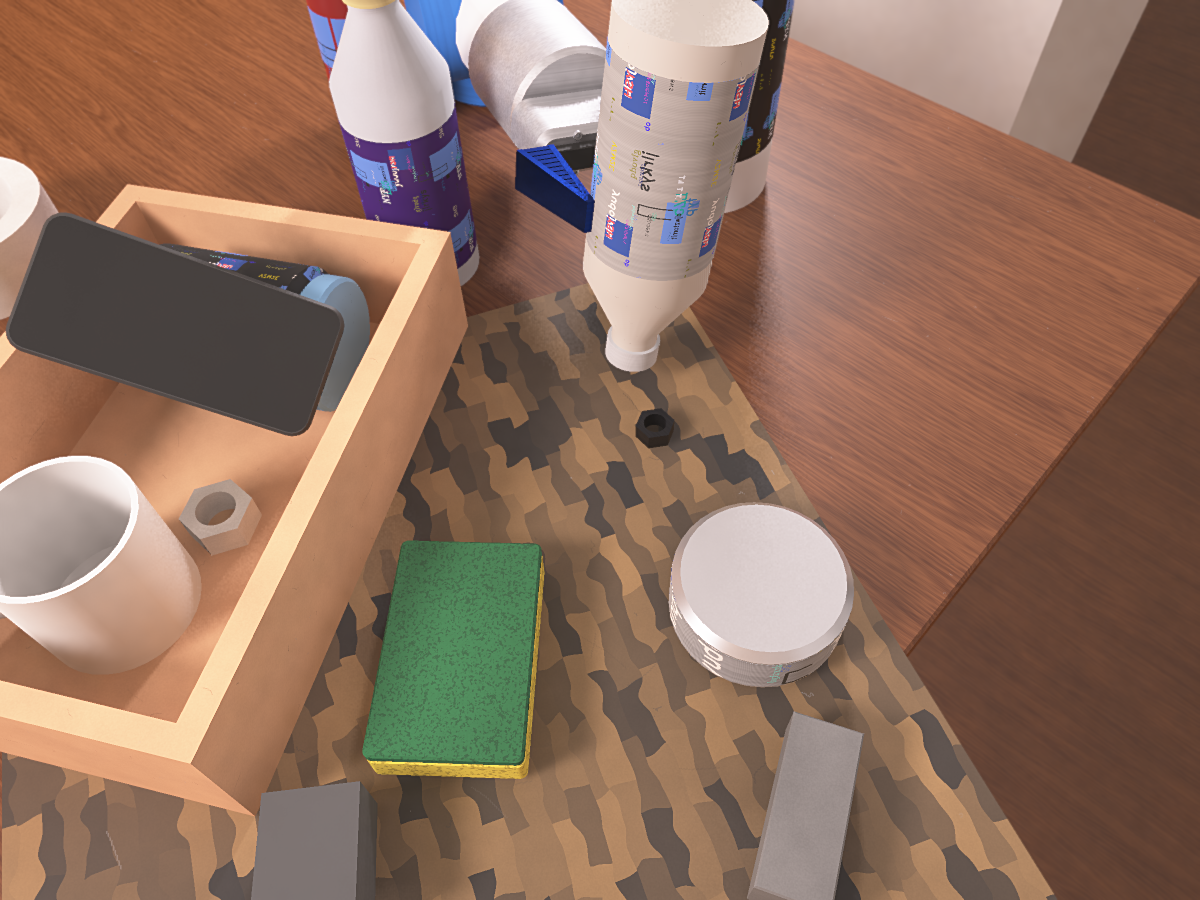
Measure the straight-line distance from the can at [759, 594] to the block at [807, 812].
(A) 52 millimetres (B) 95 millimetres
B

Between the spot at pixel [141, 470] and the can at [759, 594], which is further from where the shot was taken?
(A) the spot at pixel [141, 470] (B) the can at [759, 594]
A

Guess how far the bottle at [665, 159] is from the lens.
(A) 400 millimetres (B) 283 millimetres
A

